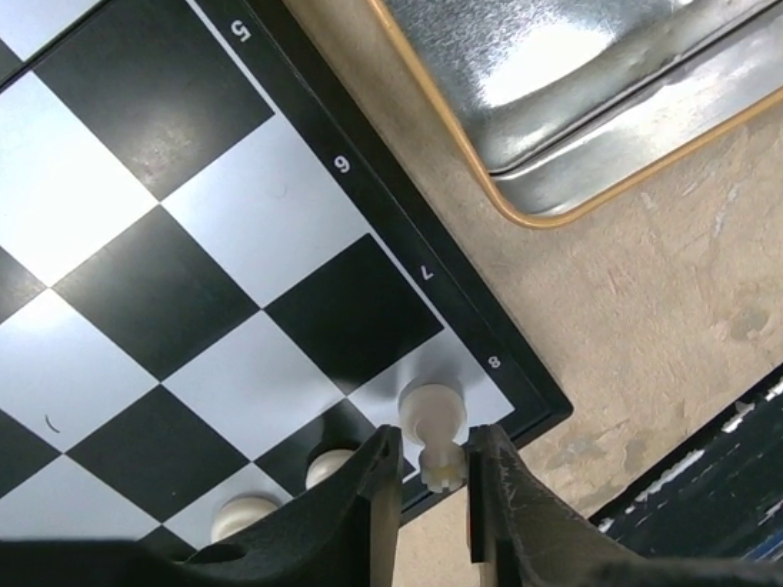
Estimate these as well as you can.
Approach-axis distance from fingertips to the board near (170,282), please. [centimeters] Number only.
2
To get my fingers lined up with the board, which way and how far do I move sideways? [centimeters] Number only. Use signs: + is right.
-6
